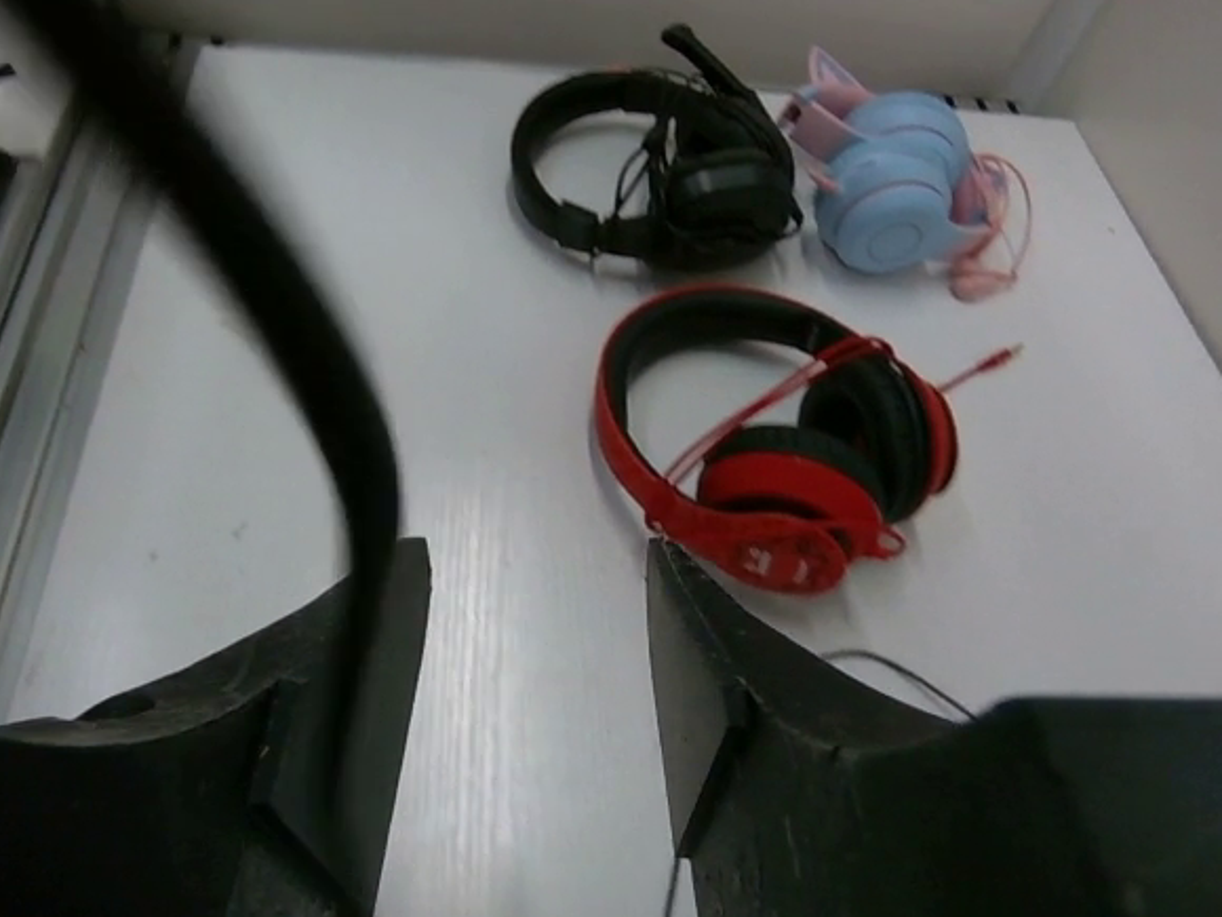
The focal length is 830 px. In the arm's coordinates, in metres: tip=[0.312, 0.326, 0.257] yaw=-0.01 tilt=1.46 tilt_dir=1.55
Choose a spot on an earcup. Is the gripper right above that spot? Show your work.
Earcup: at (869, 405)
Spot straight below the gripper: (468, 809)
Error right in the picture ≈ 0.174 m
Error up in the picture ≈ 0.172 m
Picture right, in the arm's axes = (cos(yaw), sin(yaw)) = (cos(-0.01), sin(-0.01)) = (1.000, -0.010)
Picture up, in the arm's axes = (-sin(yaw), cos(yaw)) = (0.010, 1.000)
Move = error right × picture right + error up × picture up = 0.174 × (1.000, -0.010) + 0.172 × (0.010, 1.000) = (0.176, 0.170) m
Target = tip + move = (0.312, 0.326) + (0.176, 0.170) = (0.488, 0.496) m
Distance to move = √(0.176² + 0.170²) = 0.245 m
Lined up (within 0.02 m)? 0.245 ≥ 0.02, so no
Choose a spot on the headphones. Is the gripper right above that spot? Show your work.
Headphones: at (723, 201)
Spot straight below the gripper: (468, 809)
Error right in the picture ≈ 0.121 m
Error up in the picture ≈ 0.321 m
Picture right, in the arm's axes = (cos(yaw), sin(yaw)) = (cos(-0.01), sin(-0.01)) = (1.000, -0.010)
Picture up, in the arm's axes = (-sin(yaw), cos(yaw)) = (0.010, 1.000)
Move = error right × picture right + error up × picture up = 0.121 × (1.000, -0.010) + 0.321 × (0.010, 1.000) = (0.124, 0.320) m
Target = tip + move = (0.312, 0.326) + (0.124, 0.320) = (0.436, 0.646) m
Distance to move = √(0.124² + 0.320²) = 0.343 m
Lined up (within 0.02 m)? 0.343 ≥ 0.02, so no
